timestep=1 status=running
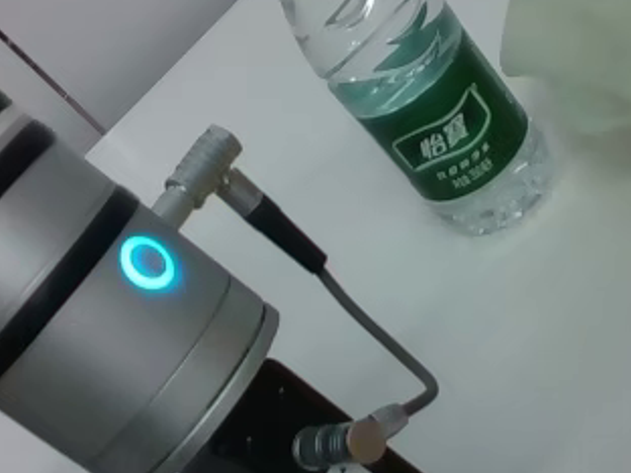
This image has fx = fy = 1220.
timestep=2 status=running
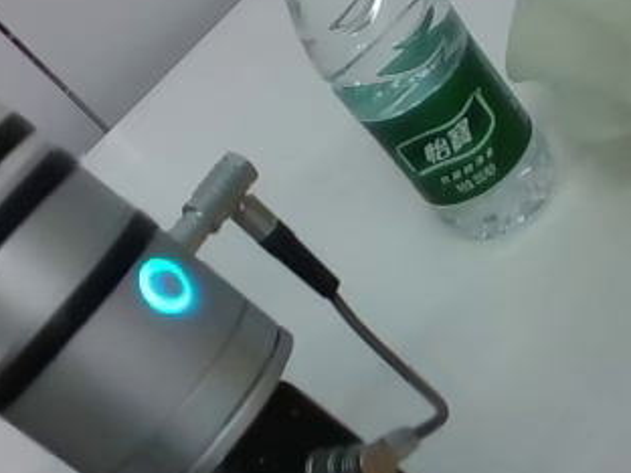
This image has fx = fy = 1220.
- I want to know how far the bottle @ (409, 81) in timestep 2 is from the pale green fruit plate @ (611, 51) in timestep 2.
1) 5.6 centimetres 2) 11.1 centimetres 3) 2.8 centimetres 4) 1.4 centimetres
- 2)
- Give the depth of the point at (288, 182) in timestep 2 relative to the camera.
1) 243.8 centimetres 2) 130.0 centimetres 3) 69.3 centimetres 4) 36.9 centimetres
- 3)
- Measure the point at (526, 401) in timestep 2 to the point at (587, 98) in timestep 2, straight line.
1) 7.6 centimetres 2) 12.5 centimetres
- 2)
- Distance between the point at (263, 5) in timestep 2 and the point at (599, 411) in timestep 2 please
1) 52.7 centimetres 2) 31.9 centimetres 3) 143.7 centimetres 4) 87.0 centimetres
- 1)
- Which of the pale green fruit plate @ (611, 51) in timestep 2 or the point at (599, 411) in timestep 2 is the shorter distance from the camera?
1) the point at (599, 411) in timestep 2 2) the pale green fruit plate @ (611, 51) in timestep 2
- 1)
